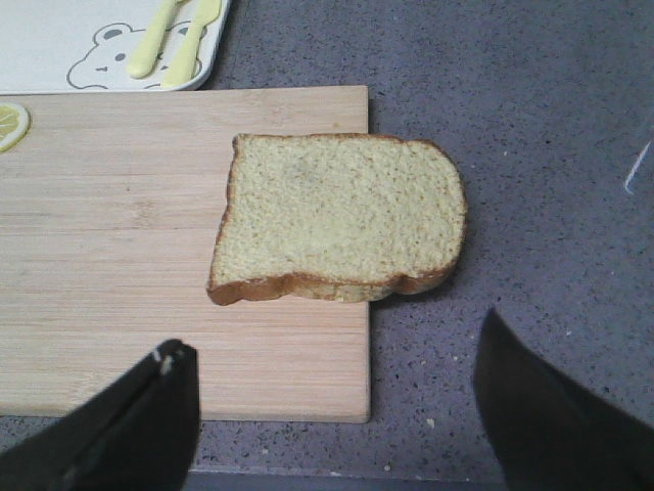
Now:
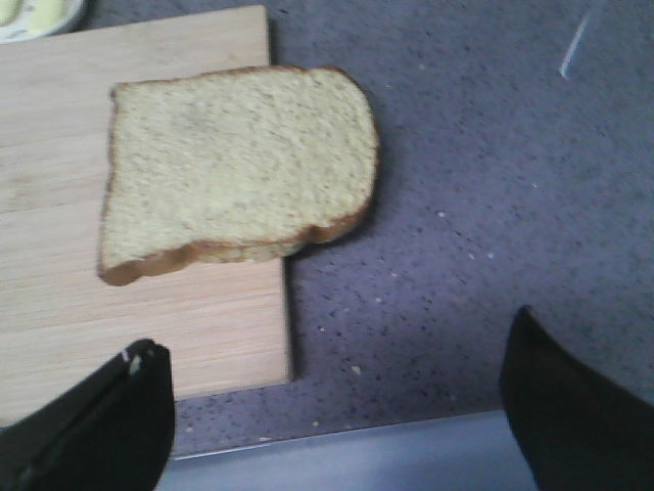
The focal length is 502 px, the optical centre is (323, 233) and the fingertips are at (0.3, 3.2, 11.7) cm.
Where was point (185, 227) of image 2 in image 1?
[288, 259]
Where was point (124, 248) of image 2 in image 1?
[233, 269]
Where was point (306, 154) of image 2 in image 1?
[400, 211]
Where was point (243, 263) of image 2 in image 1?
[333, 301]
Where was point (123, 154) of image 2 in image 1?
[239, 192]
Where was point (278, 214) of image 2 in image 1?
[371, 259]
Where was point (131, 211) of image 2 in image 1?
[242, 239]
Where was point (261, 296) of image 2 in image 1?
[346, 333]
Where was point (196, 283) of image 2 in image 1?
[289, 313]
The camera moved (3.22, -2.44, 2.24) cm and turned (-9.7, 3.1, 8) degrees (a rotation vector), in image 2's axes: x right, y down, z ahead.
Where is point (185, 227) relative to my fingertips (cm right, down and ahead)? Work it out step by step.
Match in image 1: (288, 259)
Lens distortion: small
Corrected for the turn = (288, 259) rotated by (9.7, -3.1, -8) degrees = (258, 180)
Shift in x = 258 - 185 = 73 px
Pixels from centre = 258 - 323 = -65 px
Depth = (focal length * move right - pixels from centre * move ahead) / shift = (502 * 3.22 - (-65) * 2.24) / 73 = (1616.44 - (-145.6)) / 73 = 1762.04 / 73 = 24.1 cm
Right of the camera = (x - centre x) * depth / focal length = (185 - 323) * 24.1 / 502 = -6.6 cm
Down from the camera = (y - centre y) * depth / focal length = (227 - 233) * 24.1 / 502 = -0.3 cm
From the fingertips = (right, down, depth) - fingertips = (-6.6, -0.3, 24.1) - (0.3, 3.2, 11.7) = (-6.9, -3.5, 12.4) cm
Is that point where the fingertips would close? no
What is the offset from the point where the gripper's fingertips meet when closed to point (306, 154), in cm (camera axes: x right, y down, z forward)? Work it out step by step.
Match in image 1: (400, 211)
Lens distortion: small
Corrected for the turn = (400, 211) rotated by (9.7, -3.1, -8) degrees = (364, 116)
Shift in x = 364 - 306 = 58 px
Pixels from centre = 364 - 323 = 41 px
Depth = (focal length * move right - pixels from centre * move ahead) / shift = (502 * 3.22 - 41 * 2.24) / 58 = (1616.44 - 91.84) / 58 = 1524.6 / 58 = 26.3 cm
Right of the camera = (x - centre x) * depth / focal length = (306 - 323) * 26.3 / 502 = -0.9 cm
Down from the camera = (y - centre y) * depth / focal length = (154 - 233) * 26.3 / 502 = -4.1 cm
From the fingertips = (right, down, depth) - fingertips = (-0.9, -4.1, 26.3) - (0.3, 3.2, 11.7) = (-1.2, -7.3, 14.6) cm
Is that point where the fingertips would close? no
